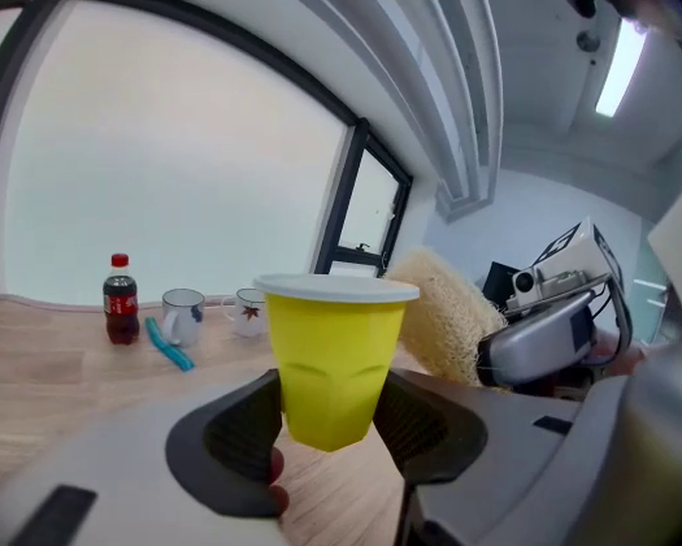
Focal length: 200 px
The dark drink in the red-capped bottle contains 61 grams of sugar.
**Question:** Distance from the yellow cup at x=330, y=356 to the loofah scrubber at x=443, y=315? In m, please.
**Answer:** 0.06 m

**Question:** How far is the surface at x=194, y=352 to the surface at x=413, y=152? In m, please.
**Answer:** 1.70 m

**Question:** Need depth of the yellow cup at x=330, y=356 from the camera. In m, please.
**Answer:** 0.06 m

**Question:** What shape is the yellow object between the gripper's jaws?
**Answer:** It is a tapered cup shape, wider at the rim and narrower at the base.

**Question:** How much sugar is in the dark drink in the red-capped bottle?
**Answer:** 61 grams

**Question:** What's the range from the camera to the surface at x=425, y=195? In m, please.
**Answer:** 1.75 m

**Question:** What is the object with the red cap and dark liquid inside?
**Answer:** It is a bottle of cola.

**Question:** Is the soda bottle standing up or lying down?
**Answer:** Standing upright

